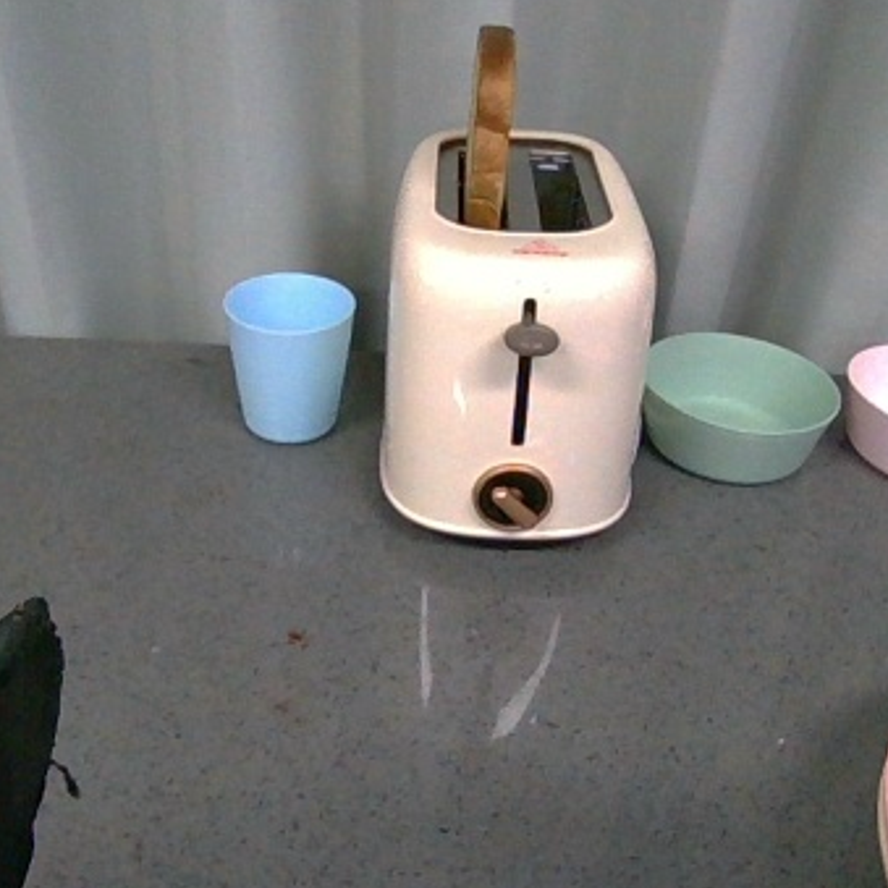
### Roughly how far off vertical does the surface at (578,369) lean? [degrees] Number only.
1

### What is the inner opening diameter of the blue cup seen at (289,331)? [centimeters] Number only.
7.5

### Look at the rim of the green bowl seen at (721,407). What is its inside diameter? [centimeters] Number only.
11.8

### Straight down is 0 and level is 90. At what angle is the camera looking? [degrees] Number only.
58

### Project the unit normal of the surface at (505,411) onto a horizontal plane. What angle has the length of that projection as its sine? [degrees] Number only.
88

